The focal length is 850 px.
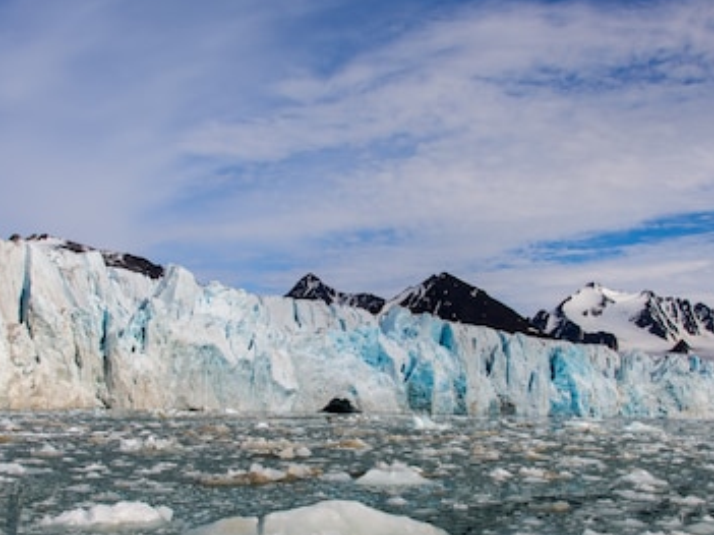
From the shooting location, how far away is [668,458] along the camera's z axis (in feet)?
53.1

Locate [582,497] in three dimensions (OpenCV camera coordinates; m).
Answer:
(2.77, 2.83, 10.24)

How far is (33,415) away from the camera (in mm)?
26852

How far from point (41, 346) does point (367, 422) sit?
43.0 feet

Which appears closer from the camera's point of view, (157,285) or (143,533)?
(143,533)

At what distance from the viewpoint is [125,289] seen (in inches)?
1613

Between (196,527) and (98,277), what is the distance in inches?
1267

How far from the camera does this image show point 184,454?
14.8 meters

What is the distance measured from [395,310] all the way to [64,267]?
674 inches

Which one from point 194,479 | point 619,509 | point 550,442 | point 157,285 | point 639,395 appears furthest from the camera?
point 639,395

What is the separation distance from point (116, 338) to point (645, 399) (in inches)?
1201

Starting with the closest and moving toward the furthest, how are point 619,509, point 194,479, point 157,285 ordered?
point 619,509, point 194,479, point 157,285

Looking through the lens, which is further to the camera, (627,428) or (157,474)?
(627,428)

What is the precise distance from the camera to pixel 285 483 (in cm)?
1109

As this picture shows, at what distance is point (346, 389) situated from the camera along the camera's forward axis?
4041cm

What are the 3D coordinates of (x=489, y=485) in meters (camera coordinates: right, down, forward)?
(1.80, 2.96, 11.35)

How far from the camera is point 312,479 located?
11.7 metres

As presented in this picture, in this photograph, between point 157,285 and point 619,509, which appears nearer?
point 619,509

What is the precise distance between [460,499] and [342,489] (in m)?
1.54

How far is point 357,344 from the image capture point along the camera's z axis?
41.5 m

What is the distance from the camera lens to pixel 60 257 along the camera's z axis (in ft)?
128

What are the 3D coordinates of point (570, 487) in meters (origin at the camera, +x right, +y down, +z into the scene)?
(2.89, 2.97, 11.28)

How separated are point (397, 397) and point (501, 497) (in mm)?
32259
